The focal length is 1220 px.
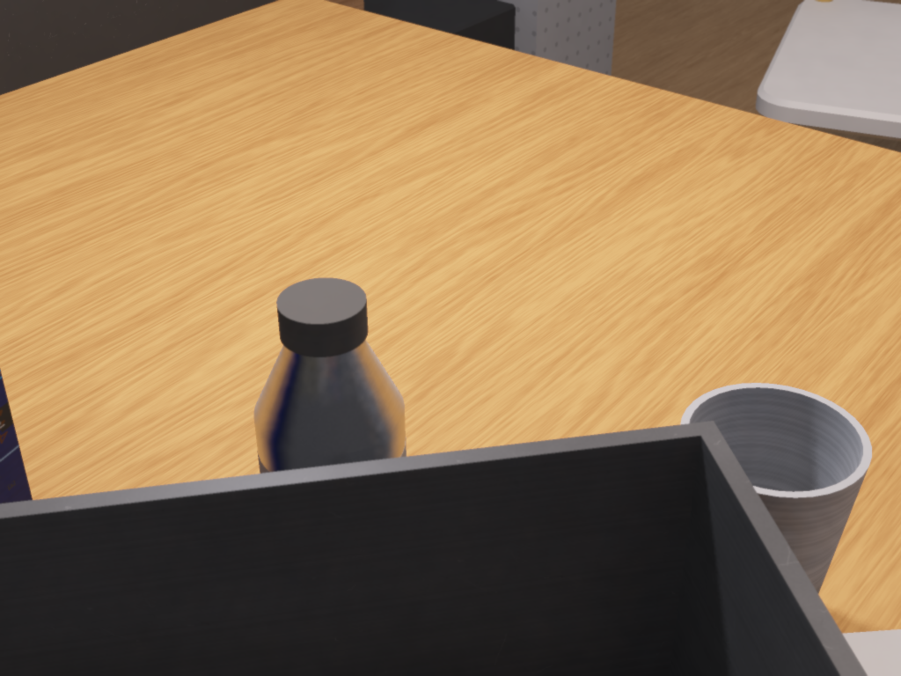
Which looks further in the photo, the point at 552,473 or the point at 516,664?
the point at 516,664

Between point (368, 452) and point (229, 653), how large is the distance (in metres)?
0.080

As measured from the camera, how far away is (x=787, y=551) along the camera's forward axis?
343 mm

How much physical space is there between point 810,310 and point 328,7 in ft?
2.042

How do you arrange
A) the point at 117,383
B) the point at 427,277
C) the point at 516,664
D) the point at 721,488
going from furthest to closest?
the point at 427,277 → the point at 117,383 → the point at 516,664 → the point at 721,488

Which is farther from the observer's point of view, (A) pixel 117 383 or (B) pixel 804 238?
(B) pixel 804 238

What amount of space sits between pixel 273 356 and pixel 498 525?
0.279 meters

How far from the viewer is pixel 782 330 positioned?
2.177ft

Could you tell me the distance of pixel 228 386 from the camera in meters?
0.621

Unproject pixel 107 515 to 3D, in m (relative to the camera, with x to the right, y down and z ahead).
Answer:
(-0.102, 0.053, 0.363)

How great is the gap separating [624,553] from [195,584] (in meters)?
0.141

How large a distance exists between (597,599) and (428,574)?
62 millimetres

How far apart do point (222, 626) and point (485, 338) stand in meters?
0.294

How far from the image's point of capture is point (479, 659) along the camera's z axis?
425 mm

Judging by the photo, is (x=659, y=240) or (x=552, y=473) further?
(x=659, y=240)

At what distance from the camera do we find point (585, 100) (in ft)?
3.083

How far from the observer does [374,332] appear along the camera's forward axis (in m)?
0.664

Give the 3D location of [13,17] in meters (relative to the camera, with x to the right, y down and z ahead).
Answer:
(-0.336, -0.247, 0.940)

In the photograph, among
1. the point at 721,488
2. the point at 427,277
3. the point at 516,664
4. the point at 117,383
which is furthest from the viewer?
the point at 427,277

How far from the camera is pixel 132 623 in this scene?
388mm

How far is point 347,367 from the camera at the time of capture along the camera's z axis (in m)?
0.408

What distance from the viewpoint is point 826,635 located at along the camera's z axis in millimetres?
317

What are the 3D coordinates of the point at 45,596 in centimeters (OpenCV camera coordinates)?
(-12.4, 7.9, 37.5)
